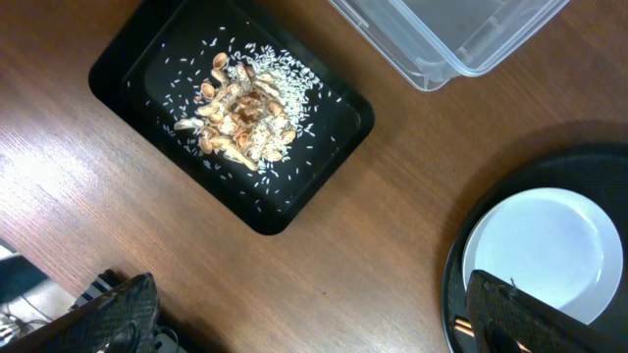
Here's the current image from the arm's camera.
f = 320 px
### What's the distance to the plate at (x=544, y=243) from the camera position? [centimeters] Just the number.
38.5

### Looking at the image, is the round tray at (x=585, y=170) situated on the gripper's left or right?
right

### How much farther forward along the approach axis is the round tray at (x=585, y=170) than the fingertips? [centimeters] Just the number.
27.3

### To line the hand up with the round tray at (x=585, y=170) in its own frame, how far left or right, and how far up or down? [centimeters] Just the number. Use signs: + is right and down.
(32.3, 8.6)

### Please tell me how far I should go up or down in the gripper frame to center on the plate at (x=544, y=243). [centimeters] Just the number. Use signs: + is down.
17.0

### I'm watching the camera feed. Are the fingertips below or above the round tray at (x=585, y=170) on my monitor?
below

